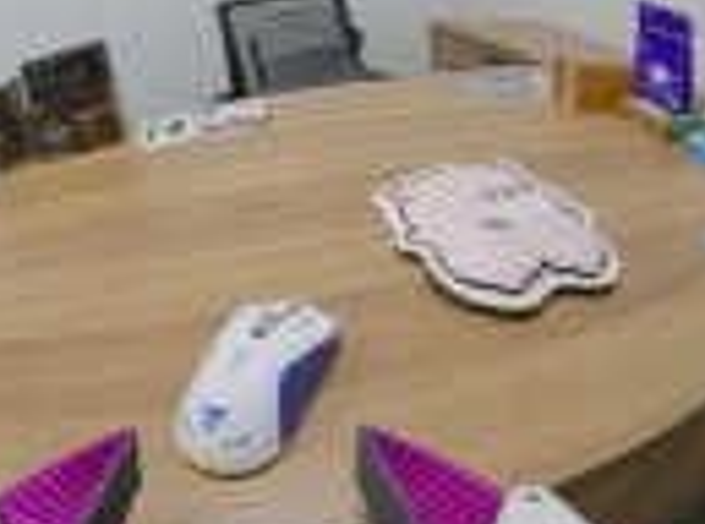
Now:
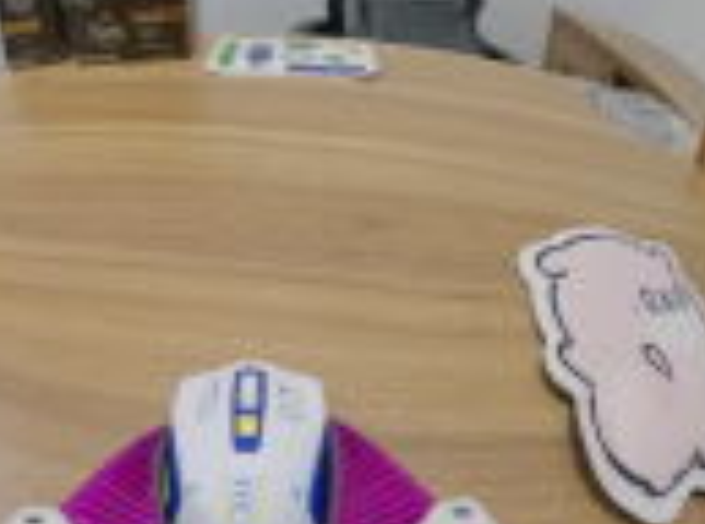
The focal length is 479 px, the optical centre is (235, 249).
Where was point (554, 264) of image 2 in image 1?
[403, 194]
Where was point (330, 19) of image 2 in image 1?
[234, 87]
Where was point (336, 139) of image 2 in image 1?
[238, 166]
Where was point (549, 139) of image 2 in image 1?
[405, 123]
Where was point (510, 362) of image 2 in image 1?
[373, 252]
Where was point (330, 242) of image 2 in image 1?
[241, 222]
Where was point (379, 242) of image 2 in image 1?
[274, 214]
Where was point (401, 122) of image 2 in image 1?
[285, 144]
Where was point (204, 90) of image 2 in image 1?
[138, 159]
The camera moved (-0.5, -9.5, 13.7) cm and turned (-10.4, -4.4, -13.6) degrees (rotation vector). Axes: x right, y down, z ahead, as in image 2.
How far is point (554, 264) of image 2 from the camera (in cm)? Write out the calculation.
Match in image 1: (403, 194)
Lens distortion: too large to triangulate
Depth by eye ≈ 26.5 cm
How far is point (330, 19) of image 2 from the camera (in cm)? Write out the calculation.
Match in image 1: (234, 87)
Lens distortion: too large to triangulate
Depth by eye ≈ 117.9 cm
